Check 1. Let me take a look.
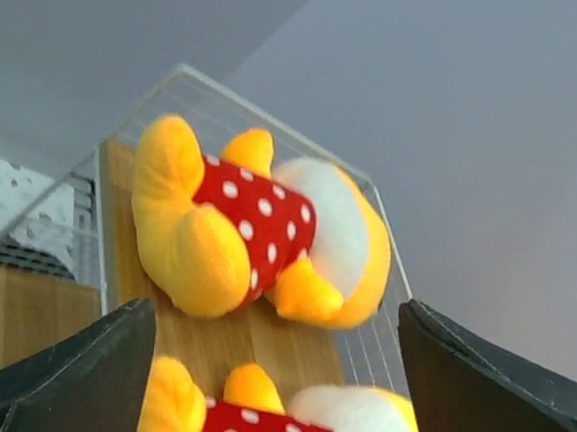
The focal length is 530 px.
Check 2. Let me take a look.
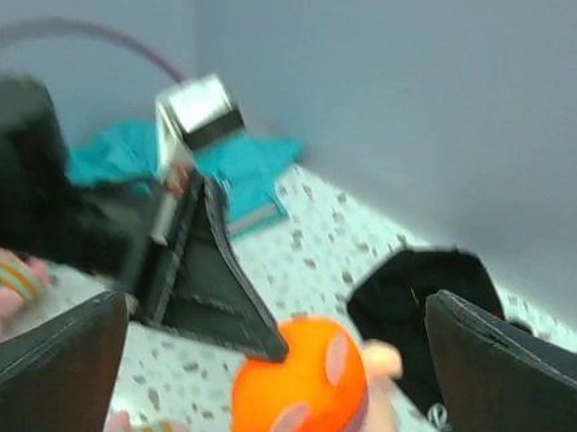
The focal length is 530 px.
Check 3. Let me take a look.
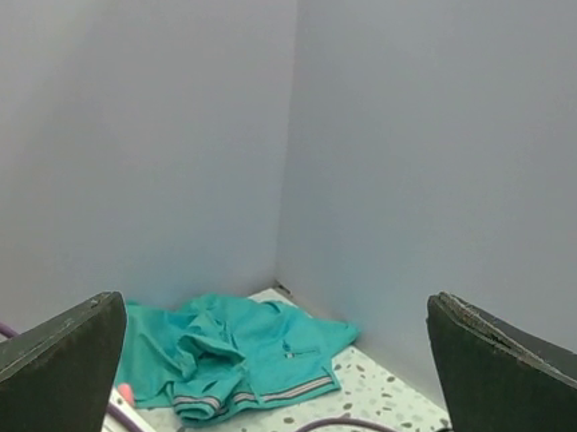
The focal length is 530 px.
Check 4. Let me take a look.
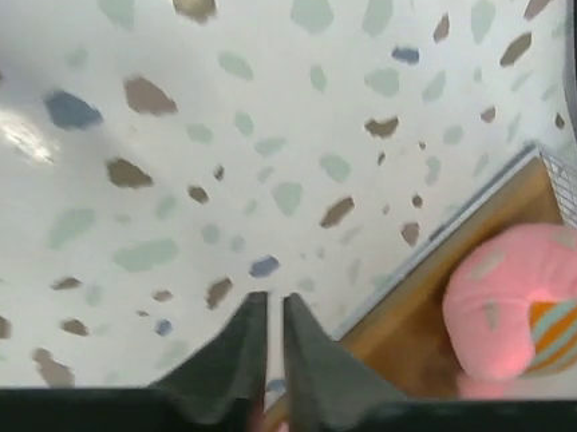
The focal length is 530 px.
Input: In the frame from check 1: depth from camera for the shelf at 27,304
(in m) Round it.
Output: It's 0.40 meters away.
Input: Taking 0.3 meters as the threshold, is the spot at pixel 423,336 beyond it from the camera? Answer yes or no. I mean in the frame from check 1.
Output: no
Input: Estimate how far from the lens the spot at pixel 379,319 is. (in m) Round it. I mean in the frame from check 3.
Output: The depth is 1.05 meters.
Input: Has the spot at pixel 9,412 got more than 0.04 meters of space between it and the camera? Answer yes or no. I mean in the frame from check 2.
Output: yes
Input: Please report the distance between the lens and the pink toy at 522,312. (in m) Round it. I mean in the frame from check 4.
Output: Roughly 0.27 meters.
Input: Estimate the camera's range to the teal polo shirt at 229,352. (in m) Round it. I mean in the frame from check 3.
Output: Roughly 0.91 meters.
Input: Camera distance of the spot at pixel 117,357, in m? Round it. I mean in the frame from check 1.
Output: 0.11 meters from the camera.
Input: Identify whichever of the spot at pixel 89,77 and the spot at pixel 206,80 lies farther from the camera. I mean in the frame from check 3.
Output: The spot at pixel 206,80 is further away.
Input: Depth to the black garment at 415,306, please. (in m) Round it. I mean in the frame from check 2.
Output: Looks like 0.72 meters.
